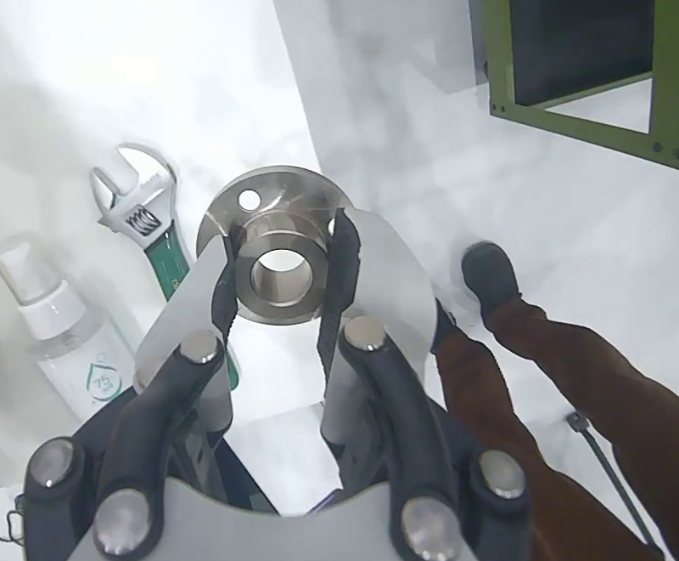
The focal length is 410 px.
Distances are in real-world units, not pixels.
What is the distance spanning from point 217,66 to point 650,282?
1297mm

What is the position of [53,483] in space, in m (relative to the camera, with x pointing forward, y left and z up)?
(0.063, 0.047, -0.034)

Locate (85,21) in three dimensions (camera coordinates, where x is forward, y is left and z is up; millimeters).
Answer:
(151, 110, 112)

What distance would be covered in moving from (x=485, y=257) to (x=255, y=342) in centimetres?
80.5

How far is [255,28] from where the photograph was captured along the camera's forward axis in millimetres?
161

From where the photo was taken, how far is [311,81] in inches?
28.89

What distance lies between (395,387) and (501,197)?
93.2 centimetres

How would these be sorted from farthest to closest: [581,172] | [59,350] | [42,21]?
[581,172]
[59,350]
[42,21]

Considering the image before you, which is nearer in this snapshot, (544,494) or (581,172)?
(544,494)

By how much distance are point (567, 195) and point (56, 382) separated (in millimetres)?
1037

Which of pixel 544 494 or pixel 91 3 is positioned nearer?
pixel 91 3

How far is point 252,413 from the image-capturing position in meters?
0.269

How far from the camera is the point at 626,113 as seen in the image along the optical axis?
89.1 centimetres

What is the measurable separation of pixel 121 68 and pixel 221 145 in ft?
0.180

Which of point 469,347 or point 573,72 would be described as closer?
point 573,72

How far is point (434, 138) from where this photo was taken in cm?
82.9

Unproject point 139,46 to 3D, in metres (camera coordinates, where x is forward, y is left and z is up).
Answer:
(0.159, 0.088, 0.103)

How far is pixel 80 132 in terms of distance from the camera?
0.554 ft

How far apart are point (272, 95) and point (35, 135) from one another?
11.3 cm

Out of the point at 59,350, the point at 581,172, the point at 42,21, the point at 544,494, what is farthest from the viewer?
the point at 581,172

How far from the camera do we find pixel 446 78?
0.778 meters

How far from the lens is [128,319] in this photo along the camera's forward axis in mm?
219

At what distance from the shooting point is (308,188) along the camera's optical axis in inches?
4.84
